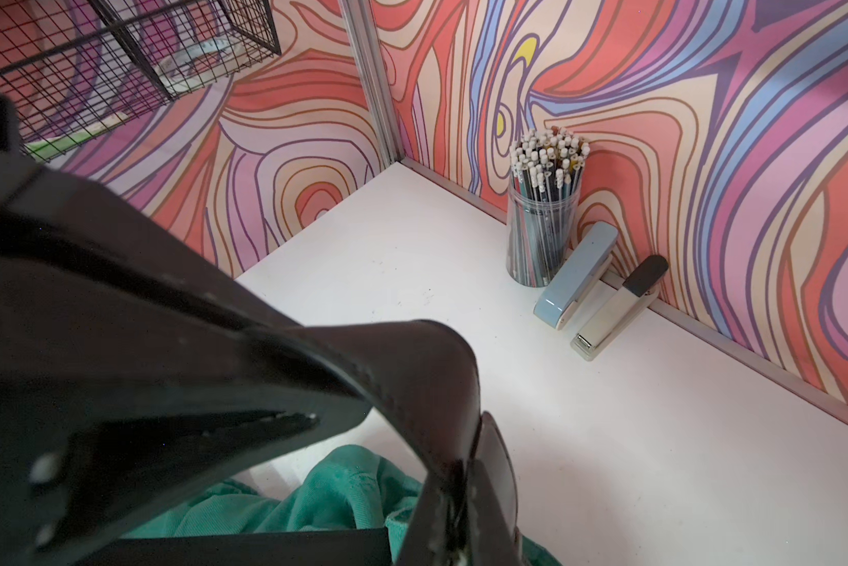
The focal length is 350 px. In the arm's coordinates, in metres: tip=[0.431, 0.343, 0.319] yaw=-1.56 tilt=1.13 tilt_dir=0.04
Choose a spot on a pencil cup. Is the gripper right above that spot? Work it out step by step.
Pencil cup: at (539, 221)
Where the gripper would land: (483, 548)
Offset right in the picture ≈ 0.078 m
Offset up in the picture ≈ 0.294 m
Picture right, in the arm's axes = (cos(yaw), sin(yaw)) = (cos(-1.56), sin(-1.56)) = (0.011, -1.000)
Picture up, in the arm's axes = (-sin(yaw), cos(yaw)) = (1.000, 0.011)
Move = offset right × picture right + offset up × picture up = 0.078 × (0.011, -1.000) + 0.294 × (1.000, 0.011) = (0.295, -0.075) m
New position = tip + move = (0.431, 0.343) + (0.295, -0.075) = (0.726, 0.268) m
Distance to move = √(0.295² + (-0.075)²) = 0.304 m
Lined up (within 0.02 m)? 0.304 ≥ 0.02, so no
